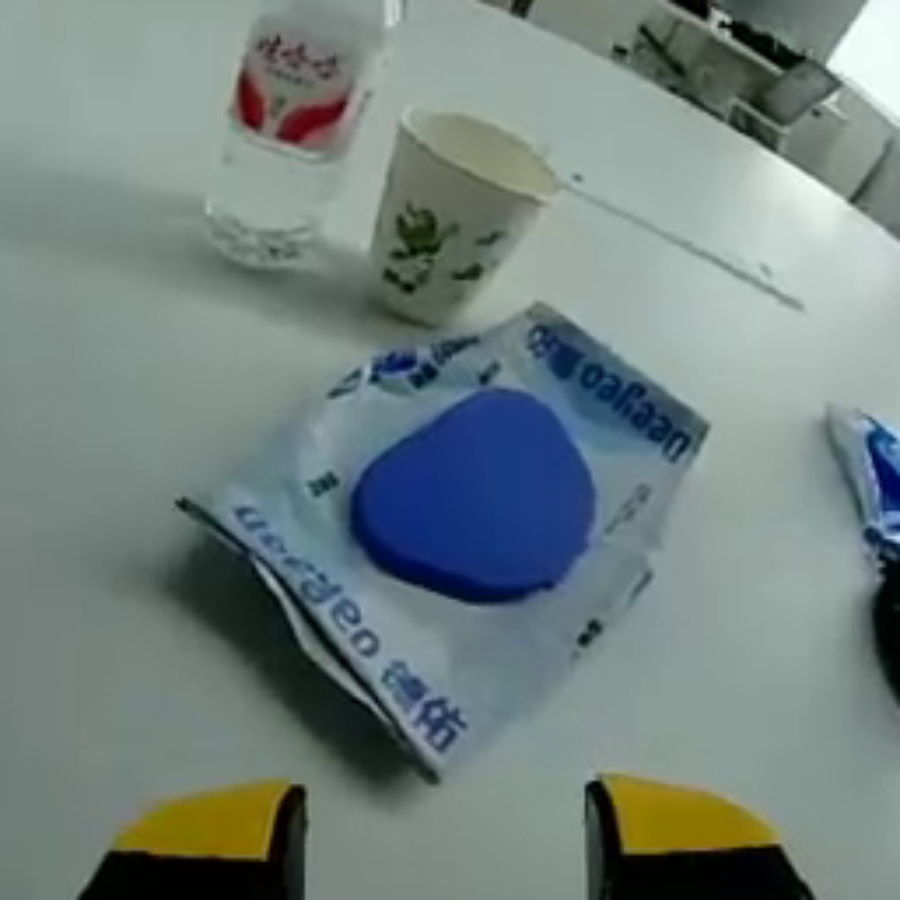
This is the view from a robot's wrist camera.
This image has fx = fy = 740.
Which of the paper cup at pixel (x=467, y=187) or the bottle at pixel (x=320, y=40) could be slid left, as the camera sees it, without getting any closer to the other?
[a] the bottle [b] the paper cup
[a]

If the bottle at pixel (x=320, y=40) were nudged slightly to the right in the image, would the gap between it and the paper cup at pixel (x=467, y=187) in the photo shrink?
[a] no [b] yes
[b]

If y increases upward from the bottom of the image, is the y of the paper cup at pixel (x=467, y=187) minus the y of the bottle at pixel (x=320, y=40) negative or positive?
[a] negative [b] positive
[a]

